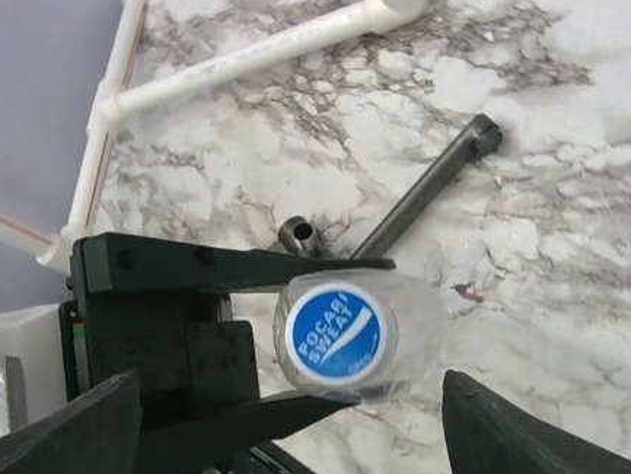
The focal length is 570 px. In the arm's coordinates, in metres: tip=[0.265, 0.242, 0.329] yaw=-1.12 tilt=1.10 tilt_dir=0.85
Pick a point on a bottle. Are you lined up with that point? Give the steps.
Bottle: at (357, 331)
Spot straight below the gripper: (309, 384)
Error right in the picture ≈ 0.012 m
Error up in the picture ≈ 0.014 m
Picture right, in the arm's axes = (cos(yaw), sin(yaw)) = (cos(-1.12), sin(-1.12)) = (0.436, -0.900)
Picture up, in the arm's axes = (-sin(yaw), cos(yaw)) = (0.900, 0.436)
Move = error right × picture right + error up × picture up = 0.012 × (0.436, -0.900) + 0.014 × (0.900, 0.436) = (0.018, -0.005) m
Goal = tip + move = (0.265, 0.242) + (0.018, -0.005) = (0.283, 0.237) m
Distance to move = √(0.018² + (-0.005)²) = 0.019 m
Lined up (within 0.02 m)? 0.019 < 0.02, so yes
